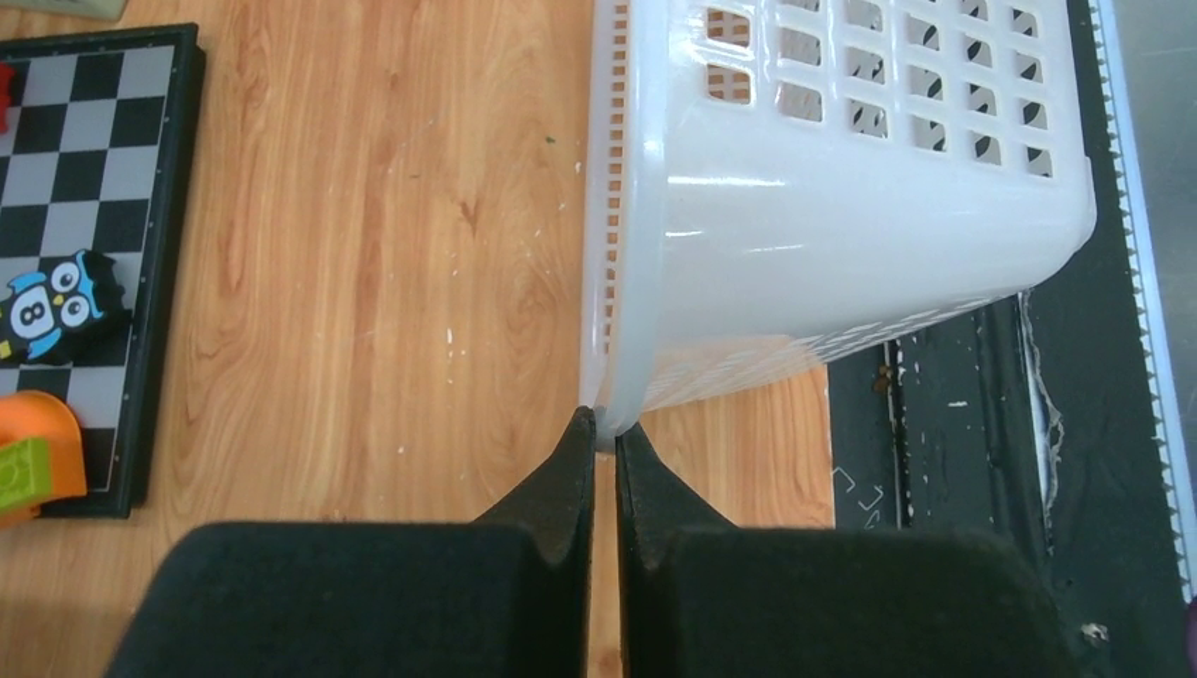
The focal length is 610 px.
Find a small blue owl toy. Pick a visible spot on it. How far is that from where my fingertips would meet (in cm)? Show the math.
Where the fingertips would meet: pixel (606, 421), depth ≈ 14.9 cm
Small blue owl toy: pixel (59, 310), depth ≈ 34.8 cm
Ahead = object depth − fingertip depth = 34.8 − 14.9 = 19.9 cm
Right of the fingertips ≈ -31.7 cm
Down from the fingertips ≈ -3.9 cm
Total distance = √(ahead² + right² + down²) = √(19.9² + (-31.7)² + (-3.9)²) = 37.6 cm
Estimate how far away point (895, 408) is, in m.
0.319
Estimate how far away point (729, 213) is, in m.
0.108
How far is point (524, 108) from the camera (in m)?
0.376
